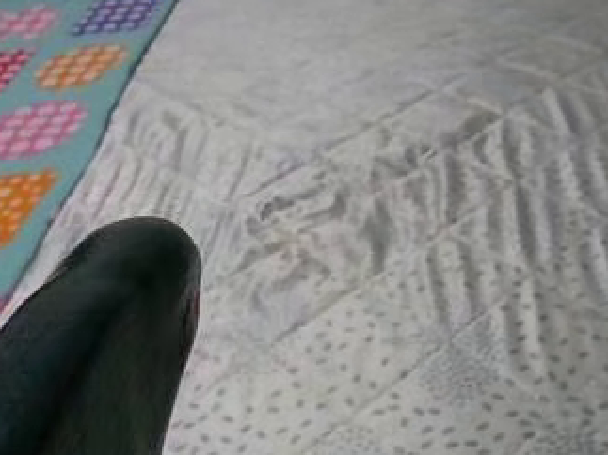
[request] Given the spot at <469, 314> and the spot at <40, 418>, return the one farther from the camera.
[reply] It would be the spot at <469, 314>.
[request] Between the spot at <166, 230> and the spot at <240, 168>, what's closest to the camera?
[reply] The spot at <166, 230>, I think.
[request] How far back from the lens is the spot at <565, 93>, in centimeters?
[reply] About 81.6 centimeters.
[request] Need the closer of the spot at <288, 32> and the spot at <560, 70> to the camera.
[reply] The nearer one is the spot at <560, 70>.
[request] Judging from the image, how far is the spot at <40, 418> from the spot at <166, 230>, in centimeters?
[reply] 3.6 centimeters
